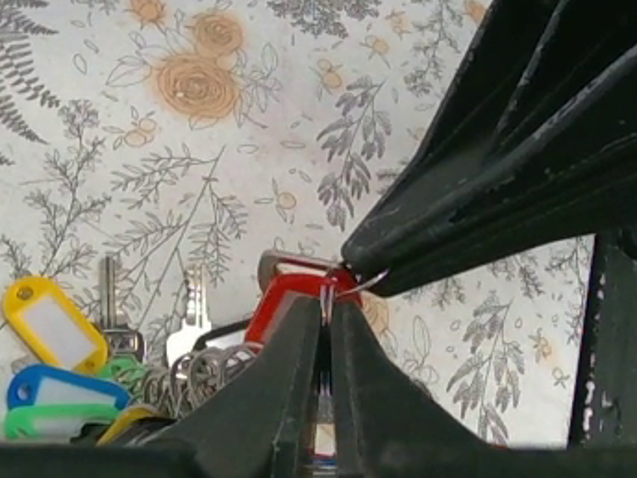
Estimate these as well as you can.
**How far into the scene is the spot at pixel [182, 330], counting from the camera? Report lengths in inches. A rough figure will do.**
It's 12 inches away.

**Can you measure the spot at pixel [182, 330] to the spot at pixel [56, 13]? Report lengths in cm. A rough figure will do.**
Somewhere around 18 centimeters.

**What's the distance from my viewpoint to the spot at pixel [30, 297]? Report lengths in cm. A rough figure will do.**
28 centimeters, roughly.

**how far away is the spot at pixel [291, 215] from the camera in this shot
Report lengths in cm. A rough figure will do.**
Somewhere near 35 centimeters.

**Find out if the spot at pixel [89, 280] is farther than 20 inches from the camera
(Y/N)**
N

